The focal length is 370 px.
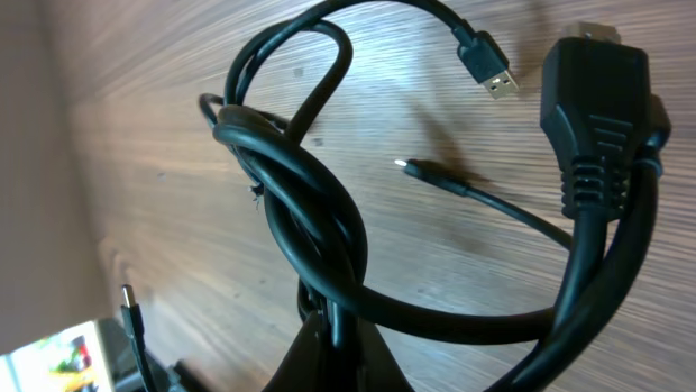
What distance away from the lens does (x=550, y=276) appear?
0.615 ft

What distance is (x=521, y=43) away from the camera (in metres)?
0.172

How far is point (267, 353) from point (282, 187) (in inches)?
15.02

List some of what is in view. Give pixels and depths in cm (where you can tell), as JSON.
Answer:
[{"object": "USB-A plug", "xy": [494, 75], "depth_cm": 16.5}, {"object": "small plug", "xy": [126, 297]}, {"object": "thin-tipped plug", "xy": [419, 171], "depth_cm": 22.1}, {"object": "moulded plug", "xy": [598, 117], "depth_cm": 8.3}]

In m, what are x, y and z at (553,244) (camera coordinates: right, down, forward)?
(0.103, 0.024, 0.183)

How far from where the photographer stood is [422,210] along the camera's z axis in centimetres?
22.9

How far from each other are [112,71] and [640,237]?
0.638 meters

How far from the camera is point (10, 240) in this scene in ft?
2.437

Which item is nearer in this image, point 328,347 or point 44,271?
point 328,347

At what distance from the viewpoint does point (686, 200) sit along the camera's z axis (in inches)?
5.76

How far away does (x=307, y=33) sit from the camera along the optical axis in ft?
0.850

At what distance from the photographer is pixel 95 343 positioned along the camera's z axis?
1.861 meters

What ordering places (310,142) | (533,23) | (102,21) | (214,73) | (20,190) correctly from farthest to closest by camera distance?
1. (20,190)
2. (102,21)
3. (214,73)
4. (310,142)
5. (533,23)

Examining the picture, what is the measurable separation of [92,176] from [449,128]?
31.62 inches

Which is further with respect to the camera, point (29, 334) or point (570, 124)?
point (29, 334)

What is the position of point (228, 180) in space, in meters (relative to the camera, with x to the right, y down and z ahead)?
(-0.125, -0.016, 0.378)

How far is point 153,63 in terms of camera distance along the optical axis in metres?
0.433

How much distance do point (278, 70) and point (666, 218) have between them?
0.255 meters
